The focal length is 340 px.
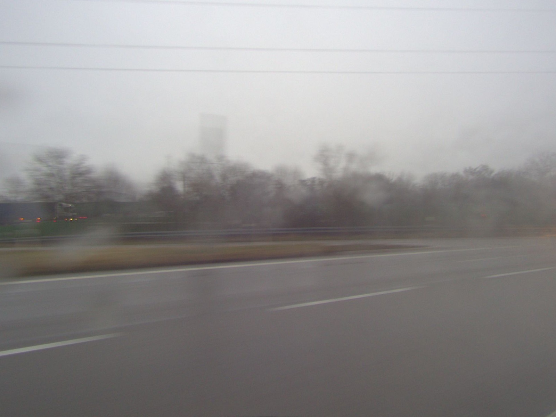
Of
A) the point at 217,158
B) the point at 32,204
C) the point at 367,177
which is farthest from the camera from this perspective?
the point at 32,204

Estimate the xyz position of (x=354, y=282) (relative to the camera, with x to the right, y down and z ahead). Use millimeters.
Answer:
(1610, 1496, 7237)

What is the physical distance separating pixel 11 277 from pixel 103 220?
18962 mm

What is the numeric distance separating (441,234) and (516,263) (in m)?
13.1

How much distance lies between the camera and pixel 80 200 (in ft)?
104

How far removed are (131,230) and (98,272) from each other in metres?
19.3

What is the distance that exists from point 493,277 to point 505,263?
274cm

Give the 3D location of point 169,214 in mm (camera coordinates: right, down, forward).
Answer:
(-8145, 437, 25481)

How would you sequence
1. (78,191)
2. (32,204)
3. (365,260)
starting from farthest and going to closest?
(32,204) > (78,191) > (365,260)

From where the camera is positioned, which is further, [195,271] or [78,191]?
[78,191]

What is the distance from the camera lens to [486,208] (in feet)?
82.0

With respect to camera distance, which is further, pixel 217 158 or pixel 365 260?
pixel 217 158

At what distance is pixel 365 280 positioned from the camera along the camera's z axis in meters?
7.36

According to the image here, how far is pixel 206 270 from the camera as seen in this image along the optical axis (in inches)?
345

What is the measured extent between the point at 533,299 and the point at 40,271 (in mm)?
9995

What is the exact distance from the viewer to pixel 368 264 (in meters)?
9.49

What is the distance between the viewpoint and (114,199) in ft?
96.7

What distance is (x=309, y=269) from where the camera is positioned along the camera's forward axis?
28.8 ft

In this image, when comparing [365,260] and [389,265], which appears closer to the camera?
[389,265]

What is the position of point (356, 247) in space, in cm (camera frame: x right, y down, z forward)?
(290, 139, 1287)

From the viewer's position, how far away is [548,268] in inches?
380

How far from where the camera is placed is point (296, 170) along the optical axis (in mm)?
42179

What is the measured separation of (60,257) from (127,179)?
2257 cm
